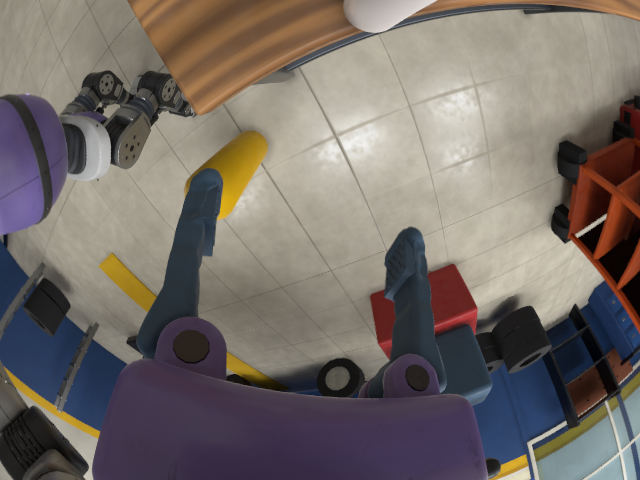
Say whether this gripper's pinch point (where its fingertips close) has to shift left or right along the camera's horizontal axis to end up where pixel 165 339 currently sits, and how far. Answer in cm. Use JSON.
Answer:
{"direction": "left", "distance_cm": 3.3}

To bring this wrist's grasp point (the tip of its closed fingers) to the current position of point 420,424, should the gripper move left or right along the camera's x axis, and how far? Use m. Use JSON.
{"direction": "right", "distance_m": 0.026}

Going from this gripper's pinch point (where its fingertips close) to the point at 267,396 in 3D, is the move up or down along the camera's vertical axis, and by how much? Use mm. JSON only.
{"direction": "down", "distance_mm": 42}

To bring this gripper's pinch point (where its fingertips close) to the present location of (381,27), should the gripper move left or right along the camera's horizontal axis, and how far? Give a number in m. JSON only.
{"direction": "right", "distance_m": 0.075}

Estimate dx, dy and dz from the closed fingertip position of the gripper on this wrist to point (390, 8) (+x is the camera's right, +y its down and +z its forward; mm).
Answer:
(63, -180, -3)

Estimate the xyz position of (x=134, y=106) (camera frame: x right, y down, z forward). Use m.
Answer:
(-0.594, -0.428, 0.542)

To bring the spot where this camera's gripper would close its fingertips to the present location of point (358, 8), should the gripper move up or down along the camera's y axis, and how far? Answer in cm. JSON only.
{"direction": "up", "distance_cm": 21.9}

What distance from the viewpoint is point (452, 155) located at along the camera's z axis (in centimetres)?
114.9

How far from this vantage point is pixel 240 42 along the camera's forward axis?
0.234 m

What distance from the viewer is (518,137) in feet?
3.392

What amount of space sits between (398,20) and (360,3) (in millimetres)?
45

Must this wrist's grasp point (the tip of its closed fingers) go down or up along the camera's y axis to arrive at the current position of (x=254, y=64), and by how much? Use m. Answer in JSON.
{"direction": "up", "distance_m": 0.217}

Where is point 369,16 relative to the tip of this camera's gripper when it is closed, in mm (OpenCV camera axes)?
(54, -212, 34)

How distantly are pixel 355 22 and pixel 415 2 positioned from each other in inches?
5.17

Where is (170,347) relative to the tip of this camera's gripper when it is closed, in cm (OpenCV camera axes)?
(-3.1, 3.8, -8.8)

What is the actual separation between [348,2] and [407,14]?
0.256 feet

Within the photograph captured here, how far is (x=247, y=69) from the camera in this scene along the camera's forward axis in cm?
25.9

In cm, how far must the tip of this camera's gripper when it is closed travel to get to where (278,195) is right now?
122.0

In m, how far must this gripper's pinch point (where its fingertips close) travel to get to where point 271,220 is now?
1.310

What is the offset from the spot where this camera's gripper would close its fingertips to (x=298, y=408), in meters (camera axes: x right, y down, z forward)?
(0.001, 0.044, -0.097)
